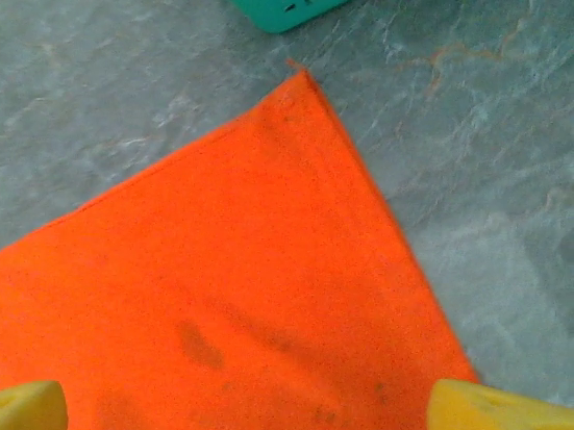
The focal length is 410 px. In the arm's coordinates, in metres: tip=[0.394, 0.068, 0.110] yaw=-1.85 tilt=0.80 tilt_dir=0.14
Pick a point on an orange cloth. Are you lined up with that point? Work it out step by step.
Orange cloth: at (232, 314)
Spot straight below the gripper: (327, 378)
Gap right in the picture ≈ -0.045 m
Gap up in the picture ≈ 0.029 m
Picture right, in the arm's axes = (cos(yaw), sin(yaw)) = (cos(-1.85), sin(-1.85)) = (-0.276, -0.961)
Picture up, in the arm's axes = (-sin(yaw), cos(yaw)) = (0.961, -0.276)
Move = gap right × picture right + gap up × picture up = -0.045 × (-0.276, -0.961) + 0.029 × (0.961, -0.276) = (0.040, 0.035) m
Goal = tip + move = (0.394, 0.068) + (0.040, 0.035) = (0.434, 0.103) m
Distance to move = √(0.040² + 0.035²) = 0.053 m
Lined up (within 0.02 m)? 0.053 ≥ 0.02, so no
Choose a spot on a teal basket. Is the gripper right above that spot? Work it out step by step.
Teal basket: at (274, 16)
Spot straight below the gripper: (327, 378)
Gap right in the picture ≈ -0.013 m
Gap up in the picture ≈ 0.176 m
Picture right, in the arm's axes = (cos(yaw), sin(yaw)) = (cos(-1.85), sin(-1.85)) = (-0.276, -0.961)
Picture up, in the arm's axes = (-sin(yaw), cos(yaw)) = (0.961, -0.276)
Move = gap right × picture right + gap up × picture up = -0.013 × (-0.276, -0.961) + 0.176 × (0.961, -0.276) = (0.173, -0.036) m
Goal = tip + move = (0.394, 0.068) + (0.173, -0.036) = (0.567, 0.032) m
Distance to move = √(0.173² + (-0.036)²) = 0.177 m
Lined up (within 0.02 m)? 0.177 ≥ 0.02, so no
